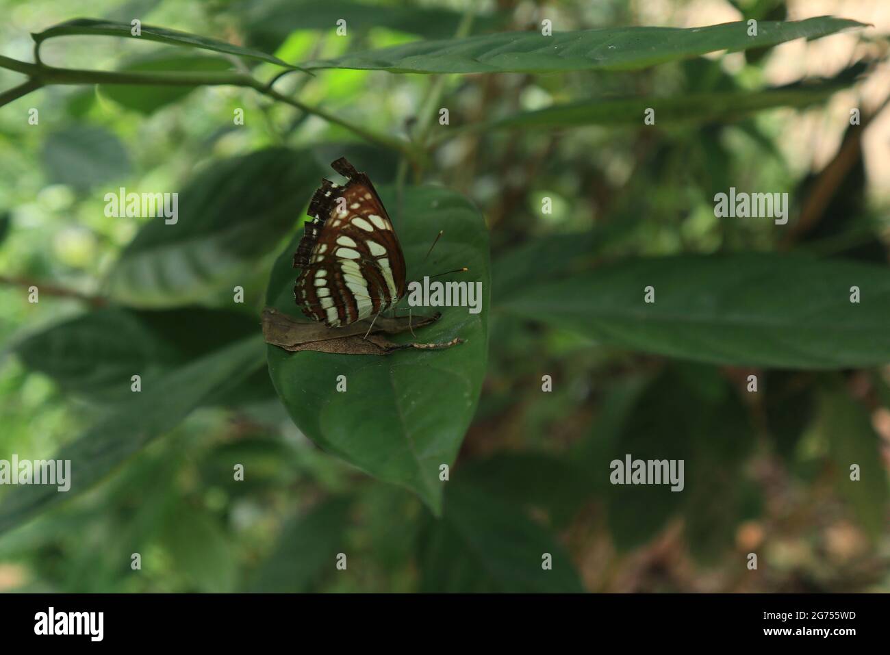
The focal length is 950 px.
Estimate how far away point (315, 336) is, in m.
0.204
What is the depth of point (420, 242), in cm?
22.3
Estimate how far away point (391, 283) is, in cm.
21.9
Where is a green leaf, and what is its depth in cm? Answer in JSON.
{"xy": [579, 47], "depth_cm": 18.3}
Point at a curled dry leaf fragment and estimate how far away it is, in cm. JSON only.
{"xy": [343, 335], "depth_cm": 20.8}
